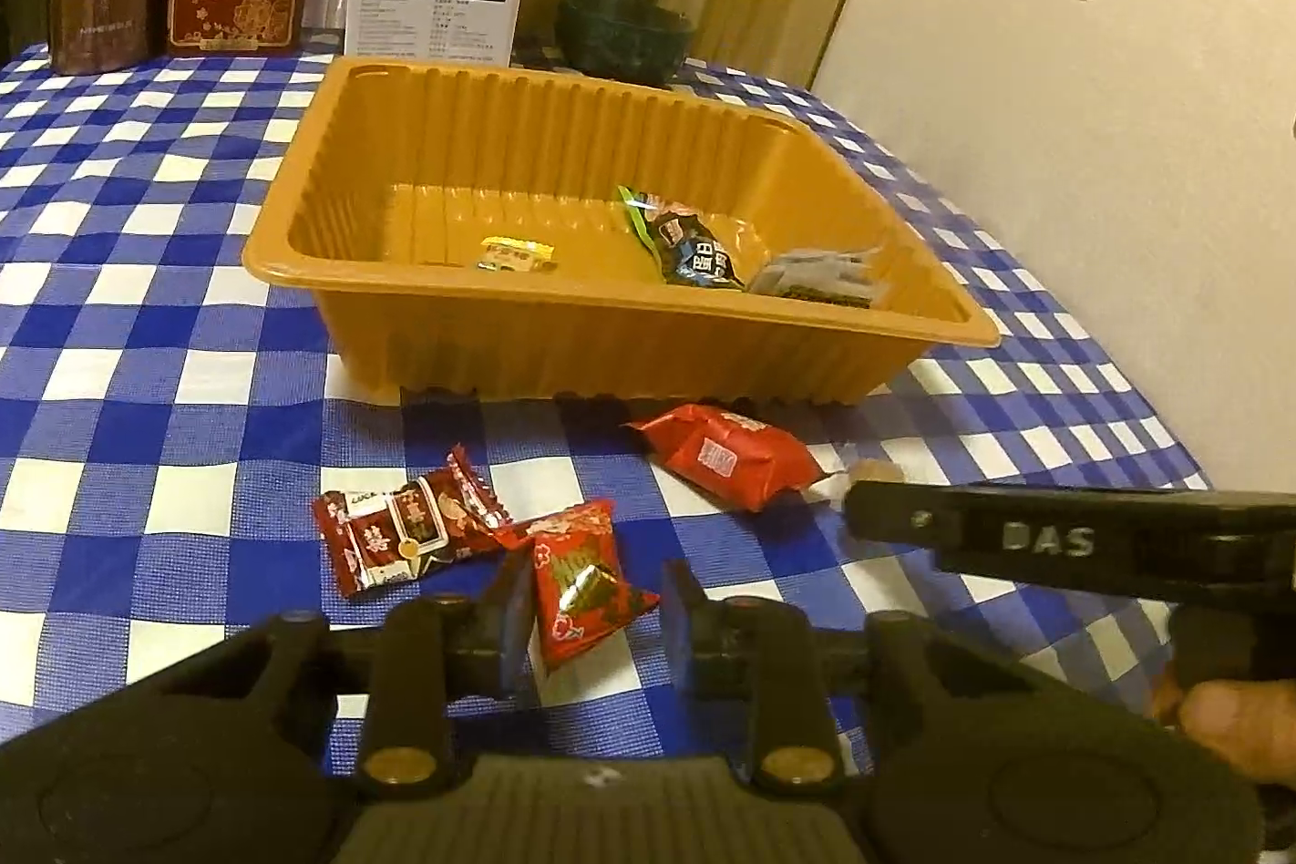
Prompt: width of the small red candy at column 742, row 459?
Response: Approximately 2.7 centimetres.

Prompt: What is the longest dimension of the small red candy at column 742, row 459?
Response: Approximately 6.2 centimetres.

Prompt: Which has the lower depth value, the small red candy at column 742, row 459 or the dark red packet at column 382, row 538?
Response: The dark red packet.

